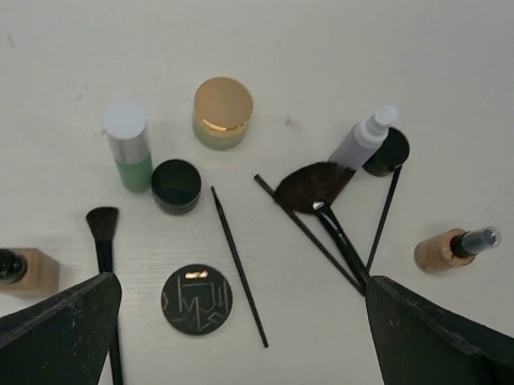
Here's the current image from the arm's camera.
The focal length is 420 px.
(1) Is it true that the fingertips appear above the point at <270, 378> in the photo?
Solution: Yes
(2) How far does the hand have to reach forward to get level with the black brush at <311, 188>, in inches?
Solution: 8.8in
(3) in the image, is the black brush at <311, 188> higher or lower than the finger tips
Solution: Higher
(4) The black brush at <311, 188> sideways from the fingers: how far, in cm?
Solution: Right by 5.7cm
